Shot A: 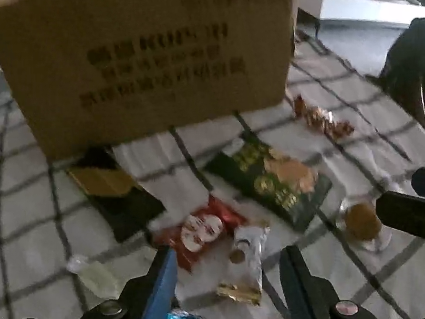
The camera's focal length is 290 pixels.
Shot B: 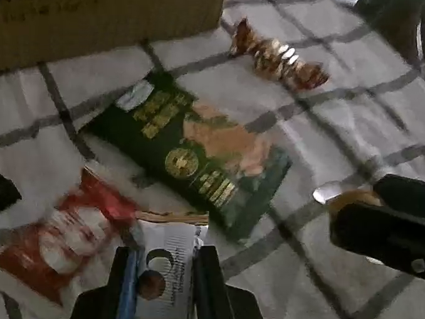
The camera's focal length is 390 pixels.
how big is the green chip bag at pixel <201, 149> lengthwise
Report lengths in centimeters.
8.3 cm.

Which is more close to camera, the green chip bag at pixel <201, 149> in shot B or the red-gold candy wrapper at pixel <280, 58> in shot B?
The green chip bag.

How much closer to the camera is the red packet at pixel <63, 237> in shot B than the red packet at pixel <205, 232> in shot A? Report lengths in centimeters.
4.2 cm.

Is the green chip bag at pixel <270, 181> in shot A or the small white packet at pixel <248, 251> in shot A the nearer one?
The small white packet.

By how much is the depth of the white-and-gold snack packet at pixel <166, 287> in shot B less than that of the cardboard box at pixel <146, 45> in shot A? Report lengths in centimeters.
6.9 cm.

